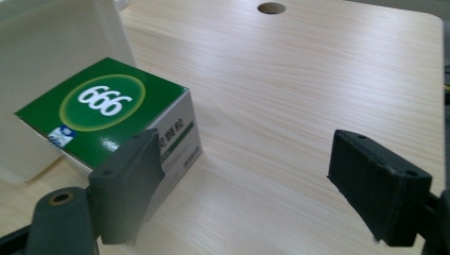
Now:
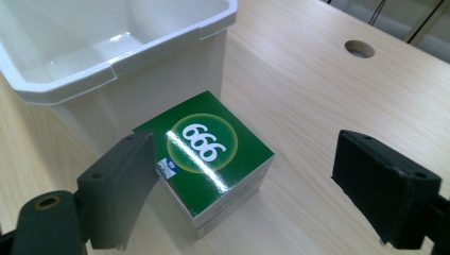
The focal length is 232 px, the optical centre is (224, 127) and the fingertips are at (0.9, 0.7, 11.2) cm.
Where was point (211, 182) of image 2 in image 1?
[116, 132]
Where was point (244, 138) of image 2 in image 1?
[153, 84]
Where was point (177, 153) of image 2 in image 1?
[73, 118]
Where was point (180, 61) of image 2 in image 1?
[59, 26]
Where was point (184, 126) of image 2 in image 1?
[80, 93]
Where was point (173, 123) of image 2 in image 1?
[66, 93]
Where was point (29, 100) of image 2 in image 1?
out of view
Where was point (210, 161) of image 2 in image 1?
[113, 115]
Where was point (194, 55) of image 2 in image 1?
[76, 19]
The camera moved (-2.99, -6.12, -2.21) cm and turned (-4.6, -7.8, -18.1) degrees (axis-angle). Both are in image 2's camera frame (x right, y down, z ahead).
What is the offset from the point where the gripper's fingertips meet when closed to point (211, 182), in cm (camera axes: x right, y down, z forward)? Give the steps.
Match in image 1: (116, 132)
Lens distortion: small
Corrected for the turn = (116, 132) rotated by (4.6, 7.8, 18.1) degrees = (158, 86)
Parallax in y = 86 - 182 = -96 px
Pixels from centre = 86 - 127 = -41 px
Depth = (focal length * move down - pixels from centre * move ahead) / parallax = (232 * (-6.12) - (-41) * (-2.21)) / (-96) = (-1419.84 - 90.61) / (-96) = -1510.45 / (-96) = 15.7 cm
Right of the camera = (x - centre x) * depth / focal length = (211 - 224) * 15.7 / 232 = -0.9 cm
Down from the camera = (y - centre y) * depth / focal length = (182 - 127) * 15.7 / 232 = 3.7 cm
Offset = (right, down, depth) - fingertips = (-0.9, 3.7, 15.7) - (0.9, 0.7, 11.2) = (-1.8, 3.0, 4.5) cm
Between the fingers? no
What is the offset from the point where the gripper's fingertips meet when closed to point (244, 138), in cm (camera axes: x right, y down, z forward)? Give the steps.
Match in image 1: (153, 84)
Lens distortion: small
Corrected for the turn = (153, 84) rotated by (4.6, 7.8, 18.1) degrees = (204, 51)
Parallax in y = 51 - 138 = -87 px
Pixels from centre = 51 - 127 = -76 px
Depth = (focal length * move down - pixels from centre * move ahead) / parallax = (232 * (-6.12) - (-76) * (-2.21)) / (-87) = (-1419.84 - 167.96) / (-87) = -1587.8 / (-87) = 18.3 cm
Right of the camera = (x - centre x) * depth / focal length = (244 - 224) * 18.3 / 232 = 1.6 cm
Down from the camera = (y - centre y) * depth / focal length = (138 - 127) * 18.3 / 232 = 0.9 cm
Offset = (right, down, depth) - fingertips = (1.6, 0.9, 18.3) - (0.9, 0.7, 11.2) = (0.7, 0.2, 7.1) cm
Between the fingers? no
